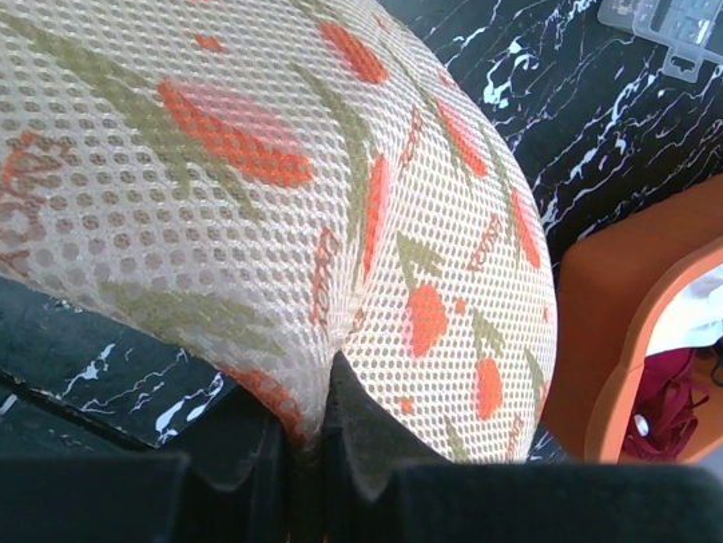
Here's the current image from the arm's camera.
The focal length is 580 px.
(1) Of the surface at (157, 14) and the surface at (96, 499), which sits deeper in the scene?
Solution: The surface at (157, 14).
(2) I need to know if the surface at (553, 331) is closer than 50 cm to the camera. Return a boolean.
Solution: True
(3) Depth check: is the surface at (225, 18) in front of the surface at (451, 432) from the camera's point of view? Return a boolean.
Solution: True
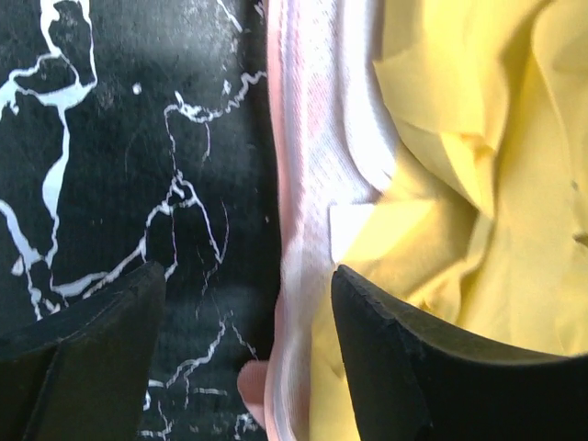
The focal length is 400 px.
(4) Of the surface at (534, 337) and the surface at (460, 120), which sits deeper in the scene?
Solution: The surface at (534, 337).
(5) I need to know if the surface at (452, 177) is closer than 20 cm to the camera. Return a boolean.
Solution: True
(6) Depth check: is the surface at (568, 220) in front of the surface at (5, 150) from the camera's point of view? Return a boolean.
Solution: False
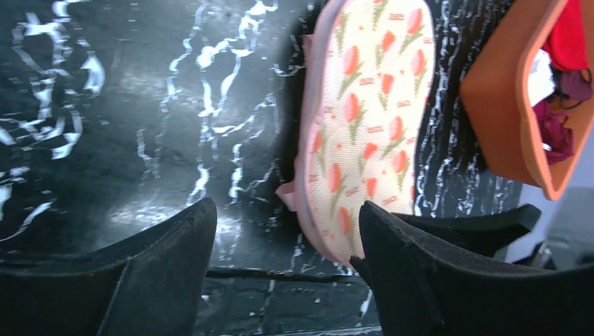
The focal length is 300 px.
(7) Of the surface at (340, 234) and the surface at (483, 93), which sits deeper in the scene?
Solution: The surface at (483, 93).
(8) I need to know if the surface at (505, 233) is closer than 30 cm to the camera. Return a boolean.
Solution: True
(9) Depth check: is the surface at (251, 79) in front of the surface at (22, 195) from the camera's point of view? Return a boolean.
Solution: False
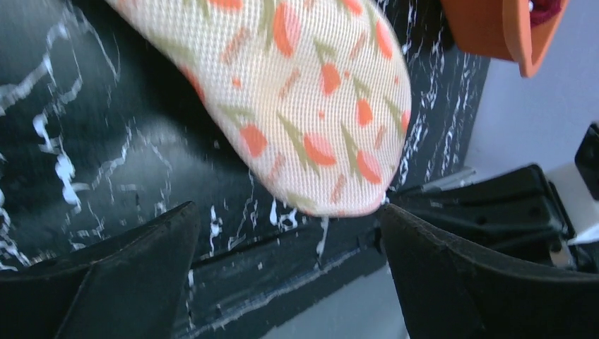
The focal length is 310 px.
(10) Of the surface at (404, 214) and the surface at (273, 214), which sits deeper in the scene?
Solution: The surface at (273, 214).
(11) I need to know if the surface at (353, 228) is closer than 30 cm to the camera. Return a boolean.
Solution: False
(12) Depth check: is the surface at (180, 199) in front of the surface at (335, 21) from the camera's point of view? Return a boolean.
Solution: False
